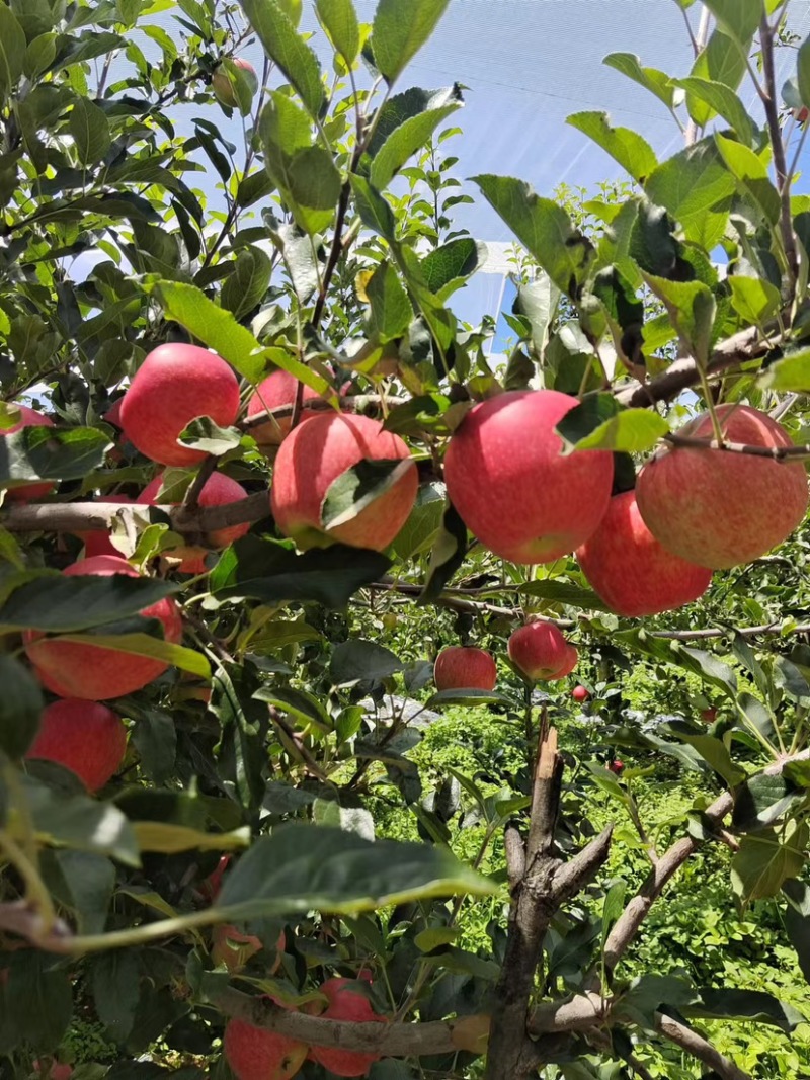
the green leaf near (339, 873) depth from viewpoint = 38.4 centimeters.
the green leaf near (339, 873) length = 8.5 centimeters.
